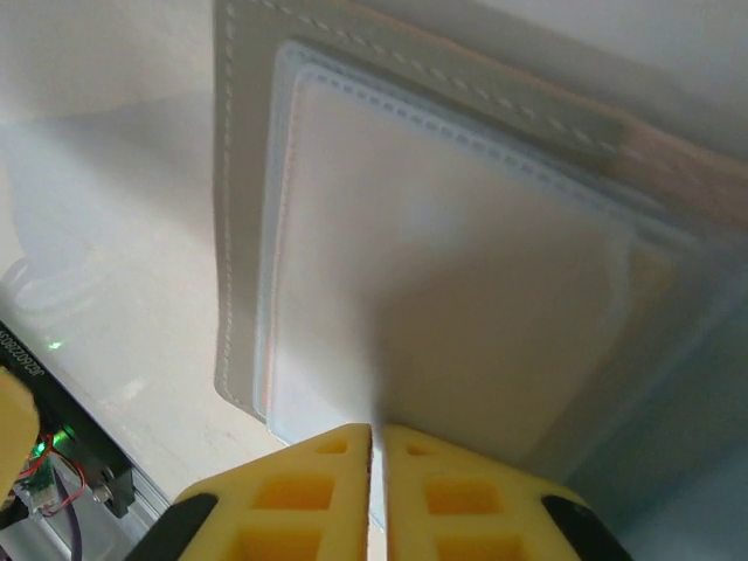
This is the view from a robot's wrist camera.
Q1. In this image, how far are the gripper's fingertips from the circuit board at pixel (49,477)?
1: 0.615 meters 2: 0.322 meters 3: 0.168 meters 4: 1.177 meters
A1. 2

Q2. The card holder at pixel (248,235) - up or down from the gripper axis in the wrist image?
1: down 2: up
A2. 2

Q3. What distance along the pointing axis separates the jaws from the card holder at pixel (248,235)?
1: 0.015 meters 2: 0.009 meters 3: 0.025 meters
A3. 3

Q4. Is the card holder at pixel (248,235) left or right of the gripper, and by how much?
1: 0.029 meters to the right 2: 0.029 meters to the left
A4. 2

